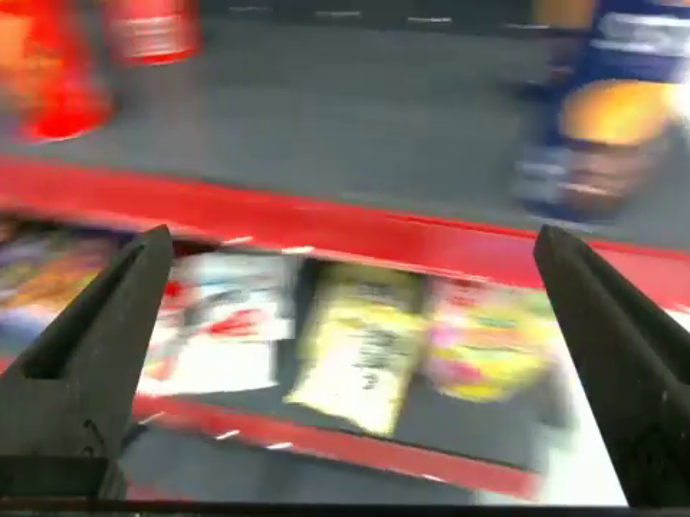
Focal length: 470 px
Query: How much distance separates the camera from pixel (237, 421)?
Result: 66.5 centimetres
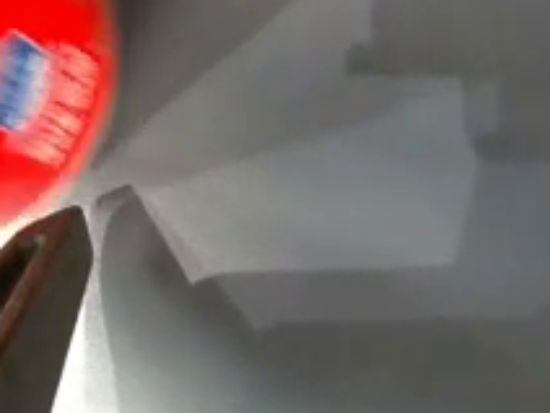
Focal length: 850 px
Query: How much distance separates the camera from pixel (367, 305)?
Result: 14.0 centimetres
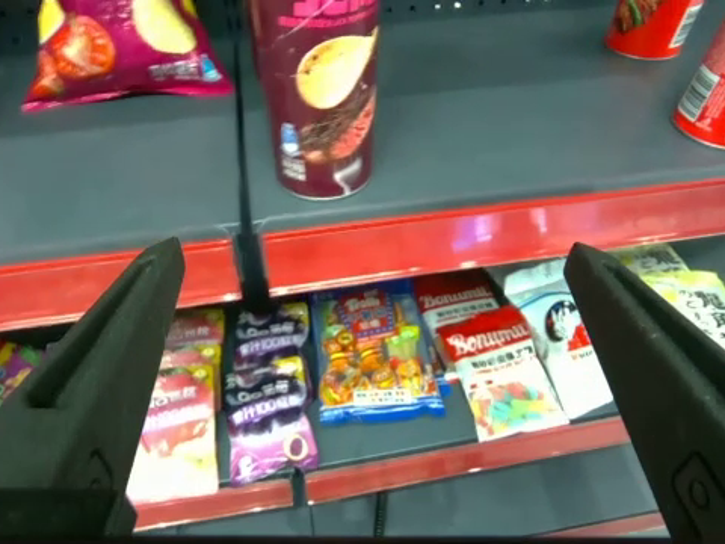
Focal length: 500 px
Query: How much distance separates the camera from pixel (523, 431)?
Result: 64.8 centimetres
